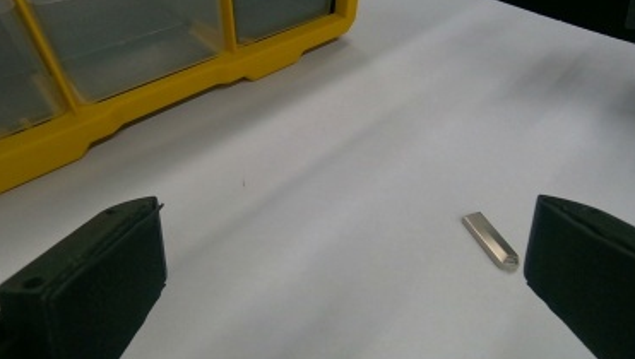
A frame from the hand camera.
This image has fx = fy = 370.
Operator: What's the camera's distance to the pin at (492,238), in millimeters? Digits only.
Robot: 212
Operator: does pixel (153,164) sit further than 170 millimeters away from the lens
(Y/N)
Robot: Y.
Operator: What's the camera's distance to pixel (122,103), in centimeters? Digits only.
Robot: 23.8
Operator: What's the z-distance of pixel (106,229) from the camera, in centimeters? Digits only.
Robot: 6.9
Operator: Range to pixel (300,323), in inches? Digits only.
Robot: 6.8
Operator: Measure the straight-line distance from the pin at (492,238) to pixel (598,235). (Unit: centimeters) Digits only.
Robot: 14.8
